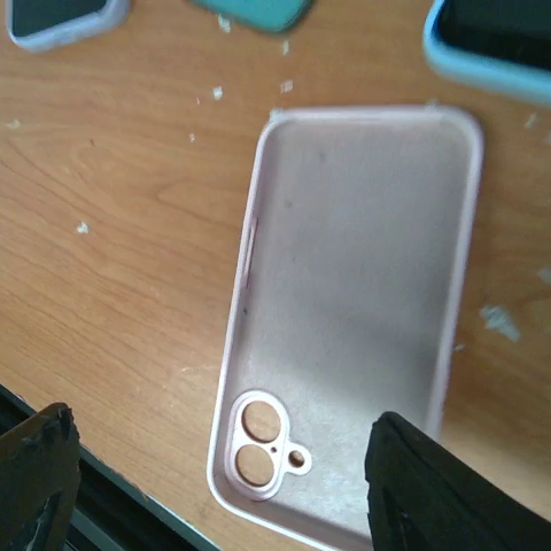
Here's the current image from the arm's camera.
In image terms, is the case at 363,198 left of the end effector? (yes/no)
No.
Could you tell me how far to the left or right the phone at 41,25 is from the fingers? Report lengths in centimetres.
Left by 9.4 centimetres.
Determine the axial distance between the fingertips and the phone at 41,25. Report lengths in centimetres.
Roughly 18.8 centimetres.
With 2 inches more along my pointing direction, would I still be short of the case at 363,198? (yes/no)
Yes.
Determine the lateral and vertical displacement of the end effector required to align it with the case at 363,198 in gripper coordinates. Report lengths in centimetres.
Right by 4.9 centimetres / up by 2.2 centimetres.
